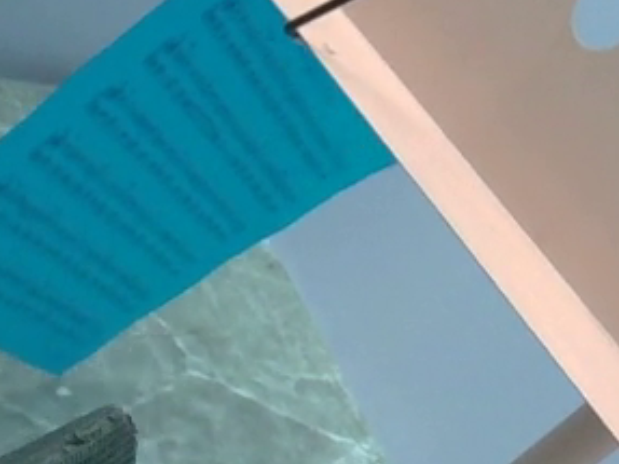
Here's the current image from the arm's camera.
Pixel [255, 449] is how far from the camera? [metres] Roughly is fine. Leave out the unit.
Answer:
0.76
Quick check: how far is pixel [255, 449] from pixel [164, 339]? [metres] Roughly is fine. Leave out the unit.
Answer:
0.12
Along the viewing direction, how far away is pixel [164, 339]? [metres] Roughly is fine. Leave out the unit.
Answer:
0.79
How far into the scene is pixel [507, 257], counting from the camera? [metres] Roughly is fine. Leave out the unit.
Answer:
0.25
